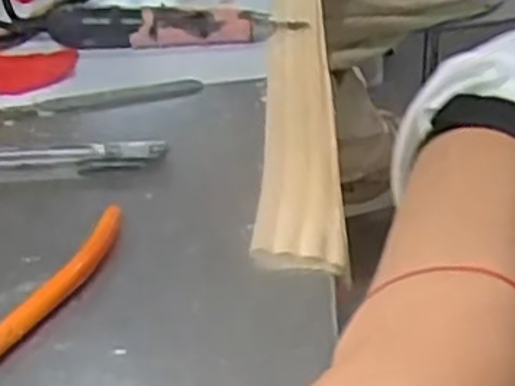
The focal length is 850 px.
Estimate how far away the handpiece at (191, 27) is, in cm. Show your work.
Endpoints: (43, 27), (306, 27)
Real span ≈ 17.5 cm
Span in pixels = 306 - 43 = 263 px
Depth = focal length * real span / span in pixels = 850 * 17.5 / 263 = 56.6 cm
